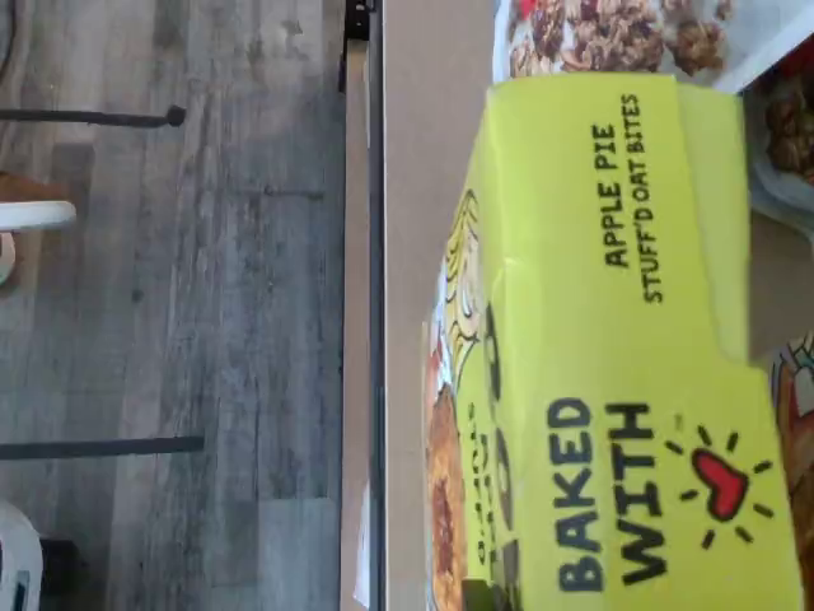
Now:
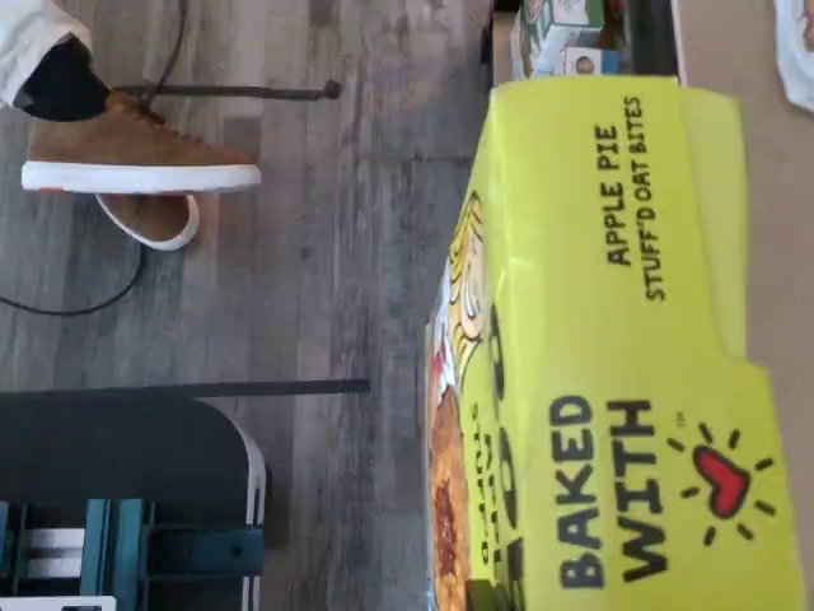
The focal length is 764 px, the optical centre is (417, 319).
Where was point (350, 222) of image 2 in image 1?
[189, 261]
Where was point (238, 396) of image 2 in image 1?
[51, 459]
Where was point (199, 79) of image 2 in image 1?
[26, 102]
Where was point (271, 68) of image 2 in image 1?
[108, 91]
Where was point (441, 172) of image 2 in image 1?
[293, 207]
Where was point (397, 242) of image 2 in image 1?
[242, 283]
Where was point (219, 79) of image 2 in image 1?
[49, 102]
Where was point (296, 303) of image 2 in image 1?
[124, 351]
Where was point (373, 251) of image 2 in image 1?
[214, 293]
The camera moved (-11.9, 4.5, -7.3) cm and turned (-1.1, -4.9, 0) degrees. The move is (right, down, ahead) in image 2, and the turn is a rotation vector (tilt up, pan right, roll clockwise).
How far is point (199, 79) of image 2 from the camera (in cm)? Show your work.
Match in image 1: (26, 102)
Lens distortion: small
Corrected for the turn = (26, 102) rotated by (1.1, 4.9, 0) degrees = (103, 95)
Shift in x = 103 − 199 = -96 px
Pixels from centre = 103 − 417 = -314 px
Depth = (focal length × move right − pixels from centre × move ahead) ÷ shift = (764 × (-11.9) − (-314) × (-7.3)) ÷ (-96) = (-9091.6 − 2292.2) ÷ (-96) = -11383.8 ÷ (-96) = 118.6 cm
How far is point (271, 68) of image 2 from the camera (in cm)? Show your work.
Match in image 1: (108, 91)
Lens distortion: small
Corrected for the turn = (108, 91) rotated by (1.1, 4.9, 0) degrees = (180, 82)
Shift in x = 180 − 271 = -91 px
Pixels from centre = 180 − 417 = -237 px
Depth = (focal length × move right − pixels from centre × move ahead) ÷ shift = (764 × (-11.9) − (-237) × (-7.3)) ÷ (-91) = (-9091.6 − 1730.1) ÷ (-91) = -10821.7 ÷ (-91) = 118.9 cm
